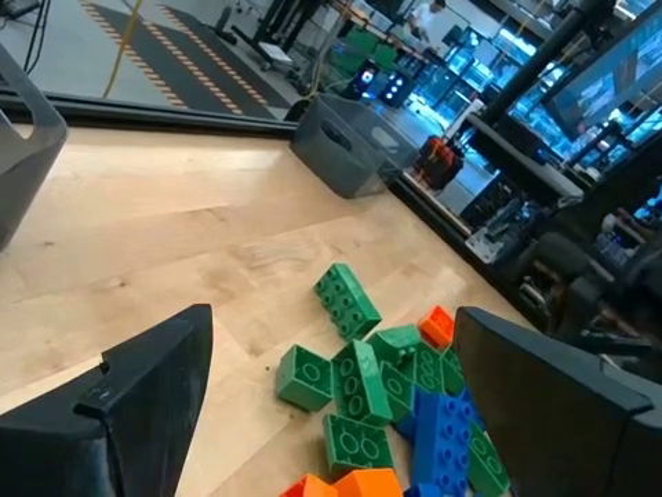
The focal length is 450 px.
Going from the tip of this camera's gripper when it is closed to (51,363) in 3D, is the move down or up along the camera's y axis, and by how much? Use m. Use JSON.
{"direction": "down", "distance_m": 0.039}

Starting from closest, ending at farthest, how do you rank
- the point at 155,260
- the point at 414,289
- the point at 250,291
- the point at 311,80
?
the point at 155,260
the point at 250,291
the point at 414,289
the point at 311,80

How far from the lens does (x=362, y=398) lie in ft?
1.002

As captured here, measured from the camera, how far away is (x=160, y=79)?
282.1 centimetres

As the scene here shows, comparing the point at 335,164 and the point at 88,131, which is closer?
the point at 88,131

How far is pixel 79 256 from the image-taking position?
10.84 inches

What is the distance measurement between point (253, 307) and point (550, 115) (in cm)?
118.5

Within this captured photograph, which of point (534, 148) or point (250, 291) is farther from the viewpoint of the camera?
point (534, 148)

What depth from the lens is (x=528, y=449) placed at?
81 mm

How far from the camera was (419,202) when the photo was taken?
2.628ft

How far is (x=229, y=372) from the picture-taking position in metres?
0.284

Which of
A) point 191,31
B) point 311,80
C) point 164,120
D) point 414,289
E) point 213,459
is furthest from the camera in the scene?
point 311,80

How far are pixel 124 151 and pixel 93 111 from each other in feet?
0.138

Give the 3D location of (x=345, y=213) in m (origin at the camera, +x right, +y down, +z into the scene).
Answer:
(0.018, -0.047, 0.606)

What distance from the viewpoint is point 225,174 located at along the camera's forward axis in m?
0.476

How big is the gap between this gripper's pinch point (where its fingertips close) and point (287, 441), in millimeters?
195

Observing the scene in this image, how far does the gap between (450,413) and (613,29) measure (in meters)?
1.283

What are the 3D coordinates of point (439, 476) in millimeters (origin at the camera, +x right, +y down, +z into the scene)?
(71, 151, 300)

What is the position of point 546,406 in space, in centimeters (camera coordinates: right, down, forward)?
(3.5, 2.6, 7.6)

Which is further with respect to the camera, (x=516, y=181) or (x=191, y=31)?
(x=191, y=31)

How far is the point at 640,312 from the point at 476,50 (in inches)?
175.34

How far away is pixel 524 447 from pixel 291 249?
14.78 inches

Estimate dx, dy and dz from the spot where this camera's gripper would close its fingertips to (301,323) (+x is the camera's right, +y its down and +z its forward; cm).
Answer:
(-2.5, 4.2, 26.0)

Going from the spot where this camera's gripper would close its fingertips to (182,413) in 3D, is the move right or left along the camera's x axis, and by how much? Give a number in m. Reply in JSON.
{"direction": "left", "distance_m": 0.029}

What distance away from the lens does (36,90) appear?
0.757ft

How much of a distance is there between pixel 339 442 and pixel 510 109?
124.4 cm

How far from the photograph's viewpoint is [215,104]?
3.087 meters
